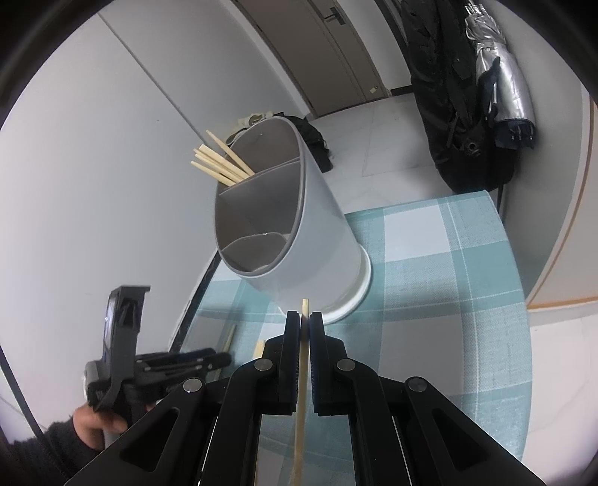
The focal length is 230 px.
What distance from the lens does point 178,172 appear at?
1.017m

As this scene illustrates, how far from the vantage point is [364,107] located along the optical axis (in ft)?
5.984

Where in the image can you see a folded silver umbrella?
[510, 83]

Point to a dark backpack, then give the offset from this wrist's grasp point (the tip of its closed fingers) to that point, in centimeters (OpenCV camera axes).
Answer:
[460, 112], offset (24.0, -26.4, 11.3)

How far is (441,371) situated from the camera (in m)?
0.146

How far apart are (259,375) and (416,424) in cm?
5.4

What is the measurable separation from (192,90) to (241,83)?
1.746 ft

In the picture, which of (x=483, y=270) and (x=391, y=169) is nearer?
(x=483, y=270)

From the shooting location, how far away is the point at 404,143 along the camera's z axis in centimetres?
112.8

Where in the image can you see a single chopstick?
[302, 393]

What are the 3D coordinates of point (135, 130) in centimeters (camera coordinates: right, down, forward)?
(-84.0, -63.6, 77.6)

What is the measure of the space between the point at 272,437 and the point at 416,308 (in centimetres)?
18.7

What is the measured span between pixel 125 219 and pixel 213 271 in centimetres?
55.4

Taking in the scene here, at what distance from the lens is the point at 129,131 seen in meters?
0.749

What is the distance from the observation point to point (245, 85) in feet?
4.726

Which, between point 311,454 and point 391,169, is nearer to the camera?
point 311,454

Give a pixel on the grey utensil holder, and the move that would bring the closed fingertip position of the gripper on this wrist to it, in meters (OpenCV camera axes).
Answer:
(299, 224), offset (-0.005, -0.059, 0.021)

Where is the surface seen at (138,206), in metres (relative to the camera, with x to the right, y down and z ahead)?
(-0.771, -0.243, 0.838)

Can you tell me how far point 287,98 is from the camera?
77.07 inches

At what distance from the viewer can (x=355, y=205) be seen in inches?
39.40

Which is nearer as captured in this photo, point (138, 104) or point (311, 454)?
point (311, 454)
